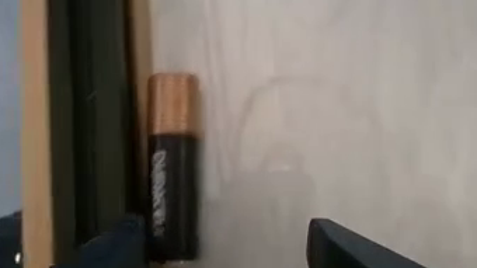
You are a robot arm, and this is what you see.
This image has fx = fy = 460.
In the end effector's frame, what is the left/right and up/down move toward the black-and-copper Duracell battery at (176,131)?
It's 1.0 centimeters left and 2.4 centimeters up in the gripper's frame.
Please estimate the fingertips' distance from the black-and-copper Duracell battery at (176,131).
Estimated at 2.8 centimeters.
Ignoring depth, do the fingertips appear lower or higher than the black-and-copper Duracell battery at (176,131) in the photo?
In the photo, the fingertips appear lower than the black-and-copper Duracell battery at (176,131).
